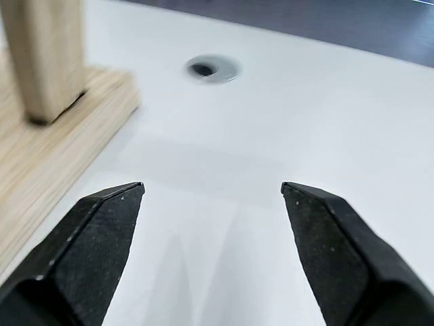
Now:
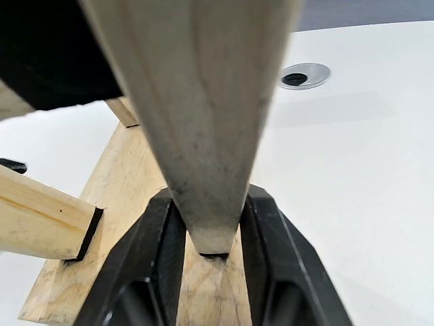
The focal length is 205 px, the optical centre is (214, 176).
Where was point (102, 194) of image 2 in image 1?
out of view
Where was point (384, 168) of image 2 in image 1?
[214, 192]
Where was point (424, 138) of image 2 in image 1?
[257, 165]
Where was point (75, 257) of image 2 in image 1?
out of view
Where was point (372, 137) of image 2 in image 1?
[216, 159]
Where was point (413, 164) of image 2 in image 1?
[239, 189]
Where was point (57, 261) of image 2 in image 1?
out of view
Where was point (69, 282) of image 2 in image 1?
out of view
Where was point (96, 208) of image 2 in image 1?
out of view
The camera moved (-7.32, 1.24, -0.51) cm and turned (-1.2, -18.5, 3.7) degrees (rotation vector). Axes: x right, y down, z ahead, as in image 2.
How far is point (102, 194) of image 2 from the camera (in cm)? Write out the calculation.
Same point in image 1: out of view, so can't triangulate
Depth by eye ≈ 17.6 cm
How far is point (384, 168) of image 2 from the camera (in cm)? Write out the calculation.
Same point in image 1: (214, 192)
Lens distortion: small
With the camera's turn undone = (214, 192) rotated by (1.2, 18.5, -3.7) degrees = (283, 186)
Parallax in x = 283 - 384 = -101 px
Pixels from centre = 283 - 214 = 69 px
Depth = (focal length * move right - pixels from centre * move ahead) / parallax = (205 * (-7.32) - 69 * (-0.51)) / (-101) = (-1500.6 - (-35.19)) / (-101) = -1465.41 / (-101) = 14.5 cm
